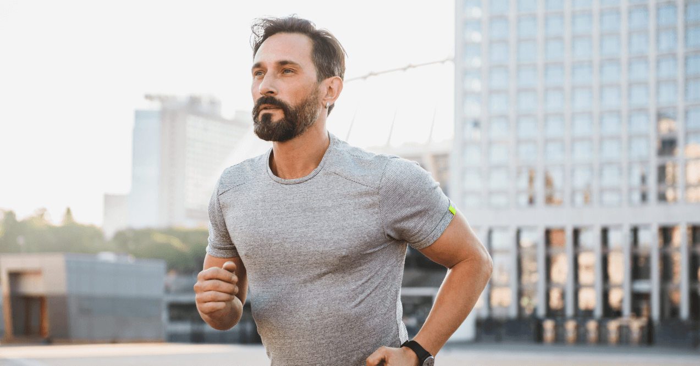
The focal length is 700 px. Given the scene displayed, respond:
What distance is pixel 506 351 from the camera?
29797mm

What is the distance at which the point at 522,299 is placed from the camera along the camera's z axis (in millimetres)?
50219

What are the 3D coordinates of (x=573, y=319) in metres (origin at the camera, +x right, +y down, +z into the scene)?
(14.01, 8.55, 43.56)

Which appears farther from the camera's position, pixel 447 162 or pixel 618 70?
pixel 447 162

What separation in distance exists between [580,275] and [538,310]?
4.11m

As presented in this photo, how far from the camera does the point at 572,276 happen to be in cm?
5003

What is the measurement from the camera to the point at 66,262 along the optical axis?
25734 millimetres

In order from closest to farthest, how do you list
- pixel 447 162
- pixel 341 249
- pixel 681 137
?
pixel 341 249 → pixel 681 137 → pixel 447 162

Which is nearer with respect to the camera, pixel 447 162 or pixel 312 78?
pixel 312 78

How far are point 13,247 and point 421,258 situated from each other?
1591 inches

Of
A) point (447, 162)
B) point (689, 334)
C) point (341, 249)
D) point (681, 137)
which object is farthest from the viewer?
point (447, 162)

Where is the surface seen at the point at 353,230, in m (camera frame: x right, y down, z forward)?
(0.01, 0.12, 1.78)

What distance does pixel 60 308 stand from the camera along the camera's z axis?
2525 centimetres

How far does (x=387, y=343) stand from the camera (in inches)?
73.5

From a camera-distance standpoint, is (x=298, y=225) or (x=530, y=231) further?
(x=530, y=231)

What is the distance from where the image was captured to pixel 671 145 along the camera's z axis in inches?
1837

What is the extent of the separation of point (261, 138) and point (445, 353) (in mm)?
25065

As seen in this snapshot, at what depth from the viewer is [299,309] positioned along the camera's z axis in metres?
1.80

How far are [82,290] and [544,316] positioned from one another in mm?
32229

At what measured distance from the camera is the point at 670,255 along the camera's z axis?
48.9m

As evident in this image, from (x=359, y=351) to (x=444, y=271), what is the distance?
48270 millimetres

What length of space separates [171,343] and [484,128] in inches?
1187

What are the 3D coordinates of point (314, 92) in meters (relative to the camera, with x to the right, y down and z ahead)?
(-0.10, -0.25, 1.90)
